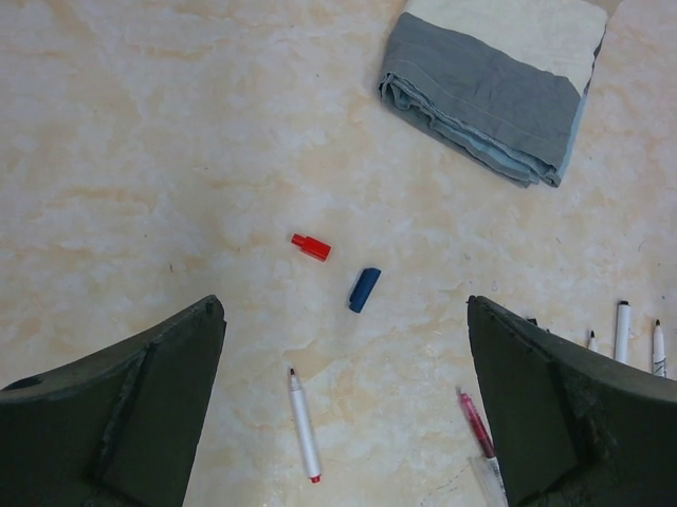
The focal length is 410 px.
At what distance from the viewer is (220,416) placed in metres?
0.320

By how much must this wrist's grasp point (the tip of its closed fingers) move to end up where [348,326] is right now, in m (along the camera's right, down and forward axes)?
(0.003, 0.043, 0.207)

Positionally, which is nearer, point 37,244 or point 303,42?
point 37,244

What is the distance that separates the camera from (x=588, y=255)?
0.422 m

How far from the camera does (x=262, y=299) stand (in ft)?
1.135

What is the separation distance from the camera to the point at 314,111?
0.394m

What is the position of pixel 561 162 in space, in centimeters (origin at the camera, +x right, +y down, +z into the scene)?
(21.1, -9.0, 39.9)

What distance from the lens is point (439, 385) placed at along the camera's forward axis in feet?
1.185

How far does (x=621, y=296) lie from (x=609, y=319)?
0.098ft

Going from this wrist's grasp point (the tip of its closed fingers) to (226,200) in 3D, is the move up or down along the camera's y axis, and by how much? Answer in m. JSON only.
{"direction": "up", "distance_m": 0.066}

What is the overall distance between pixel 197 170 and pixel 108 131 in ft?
0.265

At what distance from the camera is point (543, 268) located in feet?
1.338

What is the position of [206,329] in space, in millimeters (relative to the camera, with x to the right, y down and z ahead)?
(-44, 24, 131)

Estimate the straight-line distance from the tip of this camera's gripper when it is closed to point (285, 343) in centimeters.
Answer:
20.6

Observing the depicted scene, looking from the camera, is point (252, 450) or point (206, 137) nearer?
point (252, 450)

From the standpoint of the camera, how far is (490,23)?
42.6 cm

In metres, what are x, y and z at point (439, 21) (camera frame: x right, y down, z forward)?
(0.098, -0.239, 0.421)

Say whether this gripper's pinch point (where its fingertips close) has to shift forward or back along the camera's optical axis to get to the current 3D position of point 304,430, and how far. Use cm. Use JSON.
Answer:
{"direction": "forward", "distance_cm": 17.5}

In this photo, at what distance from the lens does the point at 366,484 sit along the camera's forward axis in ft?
1.087

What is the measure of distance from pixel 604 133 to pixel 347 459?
1.446 ft

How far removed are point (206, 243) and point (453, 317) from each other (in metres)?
0.227

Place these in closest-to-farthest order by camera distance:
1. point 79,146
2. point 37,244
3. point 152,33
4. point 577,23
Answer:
point 37,244, point 79,146, point 152,33, point 577,23

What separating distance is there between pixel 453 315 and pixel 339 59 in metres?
0.274

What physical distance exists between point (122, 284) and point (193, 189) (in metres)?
0.096

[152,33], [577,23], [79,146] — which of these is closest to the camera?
[79,146]

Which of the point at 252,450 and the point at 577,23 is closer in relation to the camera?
the point at 252,450

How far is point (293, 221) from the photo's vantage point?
0.366 metres
